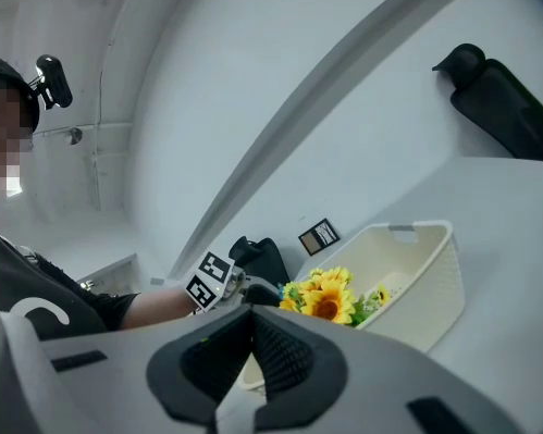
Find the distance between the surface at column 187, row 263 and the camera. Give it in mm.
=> 1833 millimetres.
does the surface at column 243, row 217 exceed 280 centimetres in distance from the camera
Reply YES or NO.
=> NO.
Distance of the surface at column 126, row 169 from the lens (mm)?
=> 1750 millimetres.
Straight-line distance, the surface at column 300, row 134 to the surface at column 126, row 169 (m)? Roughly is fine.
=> 2.31 metres.
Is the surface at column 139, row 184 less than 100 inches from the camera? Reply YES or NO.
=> YES.
